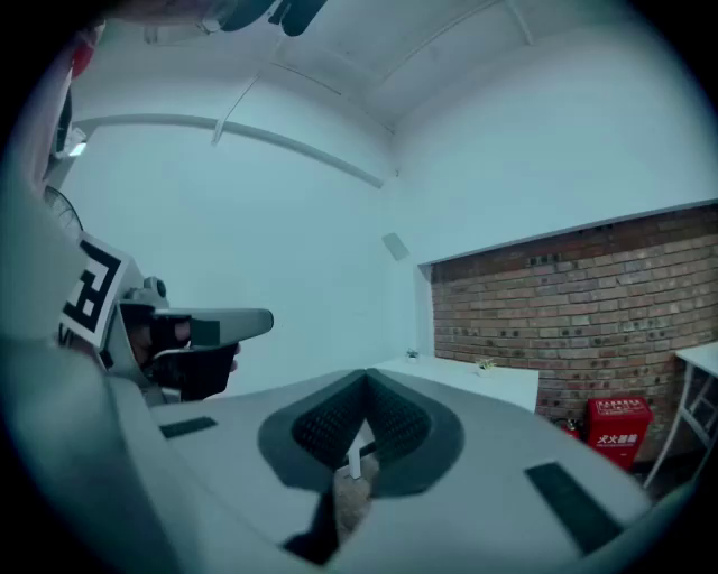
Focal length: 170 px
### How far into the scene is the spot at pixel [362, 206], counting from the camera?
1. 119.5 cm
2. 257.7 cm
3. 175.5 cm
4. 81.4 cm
1

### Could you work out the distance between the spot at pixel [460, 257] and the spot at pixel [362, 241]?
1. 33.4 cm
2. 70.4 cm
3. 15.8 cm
2

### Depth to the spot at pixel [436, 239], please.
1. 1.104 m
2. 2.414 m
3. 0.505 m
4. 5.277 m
1

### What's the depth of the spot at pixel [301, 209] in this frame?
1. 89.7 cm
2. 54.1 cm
1

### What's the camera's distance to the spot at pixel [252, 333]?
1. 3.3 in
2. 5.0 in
2

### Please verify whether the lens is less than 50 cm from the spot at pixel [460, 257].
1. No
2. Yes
1

